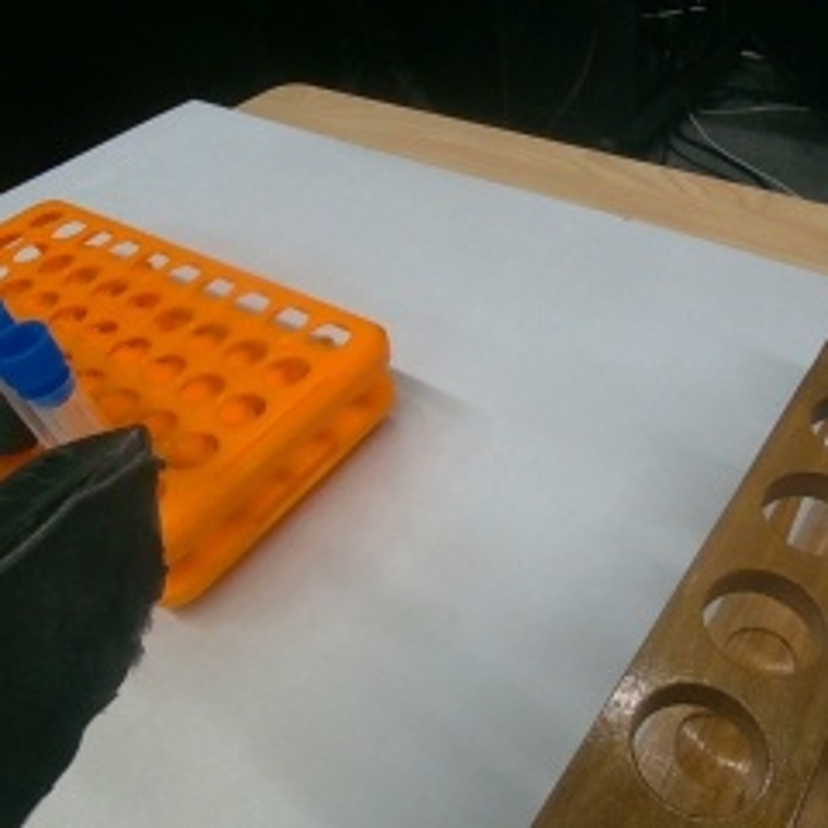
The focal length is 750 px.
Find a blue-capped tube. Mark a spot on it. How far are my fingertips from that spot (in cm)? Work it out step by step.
Where the fingertips would meet: pixel (506, 456), depth ≈ 11.2 cm
Blue-capped tube: pixel (25, 353), depth ≈ 18.5 cm
Ahead = object depth - fingertip depth = 18.5 - 11.2 = 7.3 cm
Right of the fingertips ≈ -11.4 cm
Down from the fingertips ≈ -2.1 cm
Total distance = √(ahead² + right² + down²) = √(7.3² + (-11.4)² + (-2.1)²) = 13.7 cm
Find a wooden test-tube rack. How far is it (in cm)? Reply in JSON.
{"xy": [740, 698], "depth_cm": 13.4}
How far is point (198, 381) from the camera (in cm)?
28.0
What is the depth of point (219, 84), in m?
1.325
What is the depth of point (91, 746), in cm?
23.1
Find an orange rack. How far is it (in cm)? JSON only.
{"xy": [222, 360], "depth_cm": 28.4}
